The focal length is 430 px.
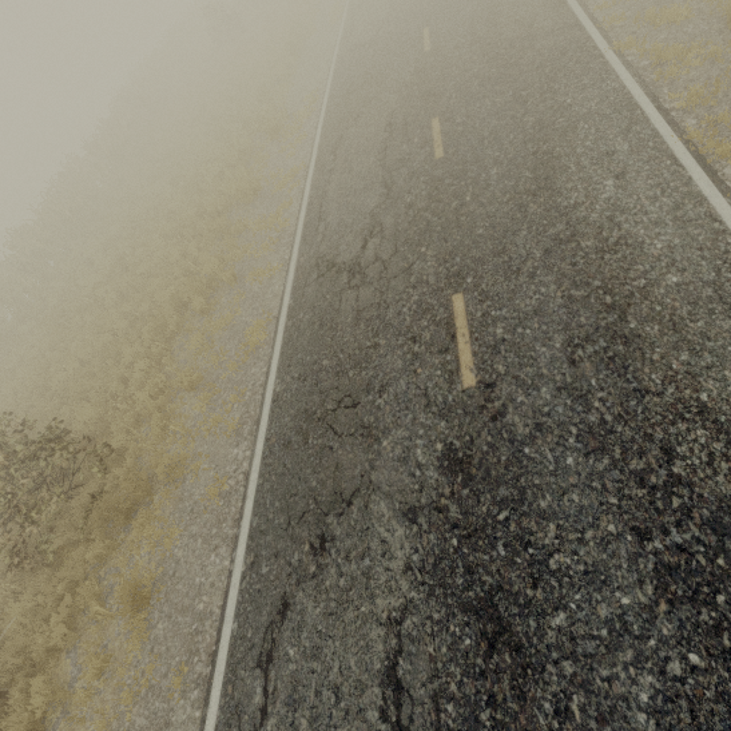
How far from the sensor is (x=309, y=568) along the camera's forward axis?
5.54 meters

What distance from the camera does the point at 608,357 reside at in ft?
17.3

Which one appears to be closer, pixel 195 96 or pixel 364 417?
pixel 364 417

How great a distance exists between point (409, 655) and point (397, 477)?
1.95 meters

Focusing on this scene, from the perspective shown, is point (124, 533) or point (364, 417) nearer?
point (364, 417)

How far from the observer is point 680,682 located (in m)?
3.53

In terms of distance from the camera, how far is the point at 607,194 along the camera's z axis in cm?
675

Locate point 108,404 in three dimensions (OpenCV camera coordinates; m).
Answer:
(-5.97, 0.91, 9.88)

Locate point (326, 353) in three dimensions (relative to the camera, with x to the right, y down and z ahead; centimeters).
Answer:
(-69, -21, 760)

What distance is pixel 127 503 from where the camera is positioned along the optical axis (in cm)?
753

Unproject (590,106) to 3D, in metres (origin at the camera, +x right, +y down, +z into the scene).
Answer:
(4.22, -4.87, 8.12)

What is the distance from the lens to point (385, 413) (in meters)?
6.28

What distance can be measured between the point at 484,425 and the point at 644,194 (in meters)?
4.37

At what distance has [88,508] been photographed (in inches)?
312

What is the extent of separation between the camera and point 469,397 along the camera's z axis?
19.0 ft

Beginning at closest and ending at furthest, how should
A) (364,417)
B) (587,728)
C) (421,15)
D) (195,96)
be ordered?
(587,728), (364,417), (421,15), (195,96)

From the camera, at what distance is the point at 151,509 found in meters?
7.76

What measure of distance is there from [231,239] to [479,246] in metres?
7.01

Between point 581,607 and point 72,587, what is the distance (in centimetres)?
822

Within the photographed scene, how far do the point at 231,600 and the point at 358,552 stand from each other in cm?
205

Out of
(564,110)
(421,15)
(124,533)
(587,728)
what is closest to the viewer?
(587,728)

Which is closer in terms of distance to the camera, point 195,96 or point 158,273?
point 158,273

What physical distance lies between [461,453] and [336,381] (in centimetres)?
256
